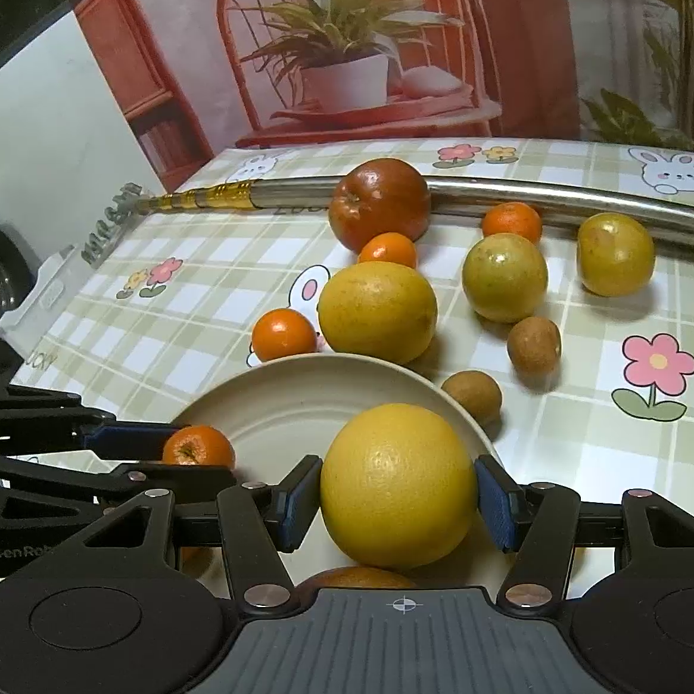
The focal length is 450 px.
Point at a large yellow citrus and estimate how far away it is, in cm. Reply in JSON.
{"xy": [400, 484], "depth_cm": 11.6}
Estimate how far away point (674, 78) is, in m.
0.404
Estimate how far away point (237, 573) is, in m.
0.061
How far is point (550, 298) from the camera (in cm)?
24.6
